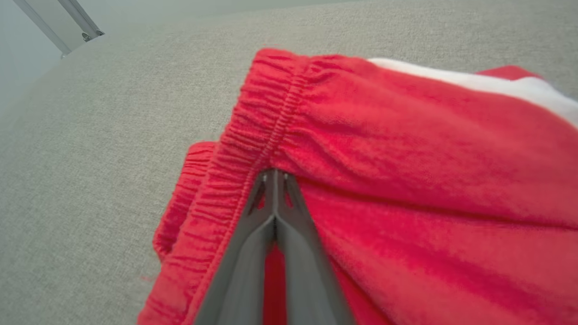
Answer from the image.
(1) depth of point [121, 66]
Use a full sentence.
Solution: The distance between the lens and point [121, 66] is 30.2 cm.
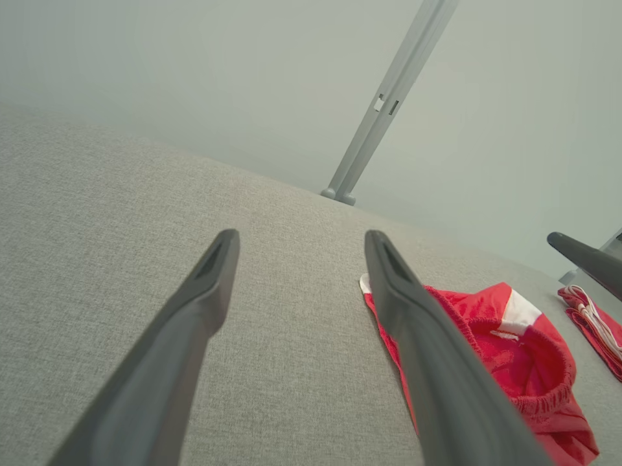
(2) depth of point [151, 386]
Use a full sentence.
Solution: The distance between the lens and point [151, 386] is 6.0 cm.
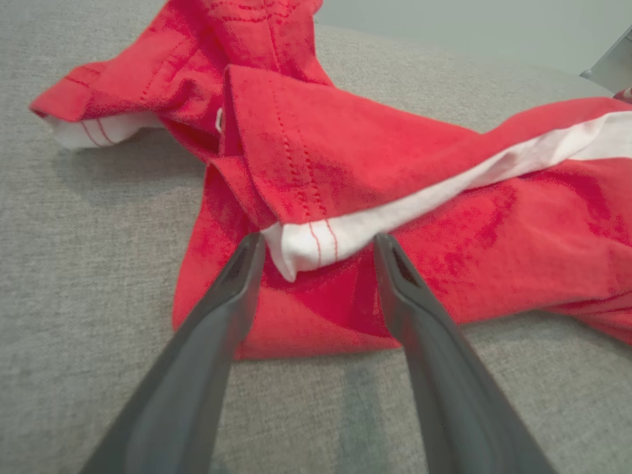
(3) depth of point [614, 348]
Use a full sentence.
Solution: The distance between the lens and point [614, 348] is 14.6 cm.
